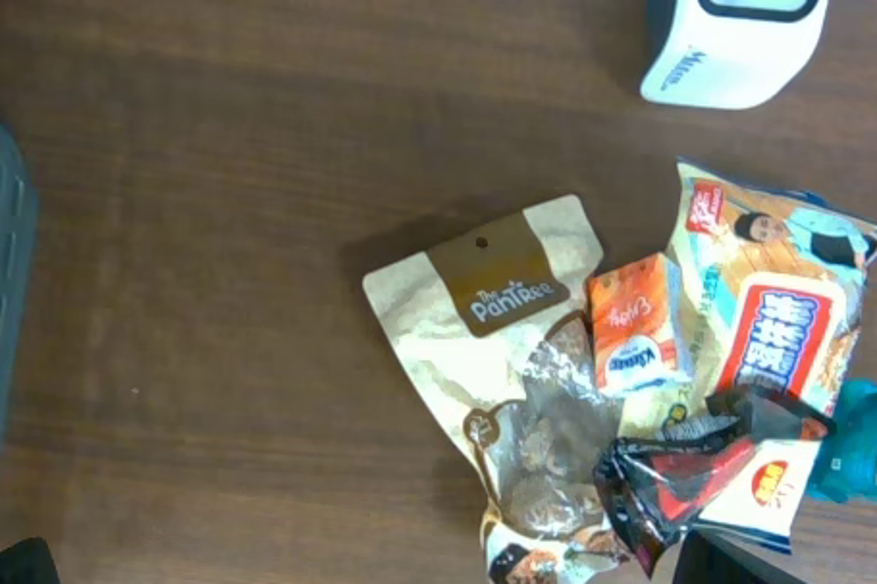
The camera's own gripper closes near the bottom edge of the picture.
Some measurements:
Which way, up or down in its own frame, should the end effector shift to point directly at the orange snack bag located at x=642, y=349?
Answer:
Down.
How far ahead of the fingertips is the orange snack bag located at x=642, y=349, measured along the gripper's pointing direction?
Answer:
0.244 m.
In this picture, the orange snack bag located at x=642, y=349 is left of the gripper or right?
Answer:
Right.
